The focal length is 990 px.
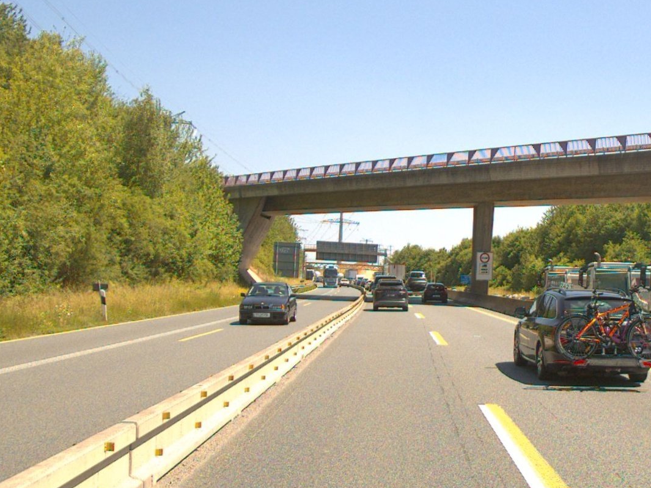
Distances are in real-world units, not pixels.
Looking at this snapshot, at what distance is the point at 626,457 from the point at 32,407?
690 centimetres

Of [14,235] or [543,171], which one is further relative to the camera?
[543,171]

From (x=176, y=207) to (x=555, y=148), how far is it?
23834mm

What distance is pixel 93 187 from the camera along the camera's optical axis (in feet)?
146

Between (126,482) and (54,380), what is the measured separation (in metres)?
8.87

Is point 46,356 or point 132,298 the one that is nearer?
point 46,356

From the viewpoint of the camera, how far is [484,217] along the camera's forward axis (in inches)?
2888

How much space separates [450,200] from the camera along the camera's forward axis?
3006 inches

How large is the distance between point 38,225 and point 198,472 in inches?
1146

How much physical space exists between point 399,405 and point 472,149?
58.1 metres

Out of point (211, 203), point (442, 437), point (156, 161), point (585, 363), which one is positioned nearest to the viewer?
point (442, 437)

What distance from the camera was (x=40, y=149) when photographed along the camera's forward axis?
37425 mm

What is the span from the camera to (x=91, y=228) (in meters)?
40.3

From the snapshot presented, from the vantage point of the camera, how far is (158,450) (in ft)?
24.4

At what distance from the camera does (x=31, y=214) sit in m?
35.1

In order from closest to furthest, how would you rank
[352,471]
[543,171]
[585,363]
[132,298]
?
[352,471] → [585,363] → [132,298] → [543,171]

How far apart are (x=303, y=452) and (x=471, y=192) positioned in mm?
66545

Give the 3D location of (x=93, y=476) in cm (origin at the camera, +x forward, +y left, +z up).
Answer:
(604, 138, -132)

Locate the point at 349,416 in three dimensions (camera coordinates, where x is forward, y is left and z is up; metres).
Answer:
(11.19, -0.27, -1.86)

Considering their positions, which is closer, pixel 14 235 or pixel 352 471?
pixel 352 471

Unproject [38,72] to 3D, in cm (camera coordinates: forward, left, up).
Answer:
(4535, 1252, 719)

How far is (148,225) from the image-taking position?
50910 mm

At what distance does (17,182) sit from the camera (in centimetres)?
3465
